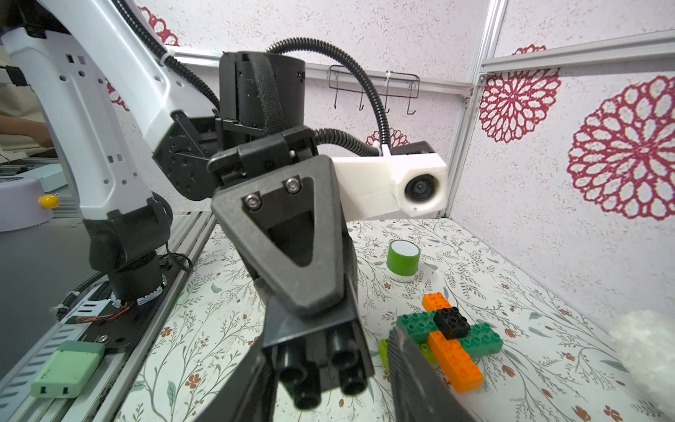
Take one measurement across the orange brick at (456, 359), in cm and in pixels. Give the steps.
Actual size ≈ 3.6 cm
Edge pixels: (442, 368), (466, 353)
Apparent size = √((466 − 442)² + (368 − 353)²) = 28 px
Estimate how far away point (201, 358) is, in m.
0.31
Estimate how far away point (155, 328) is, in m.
0.34
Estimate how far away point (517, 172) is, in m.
0.58
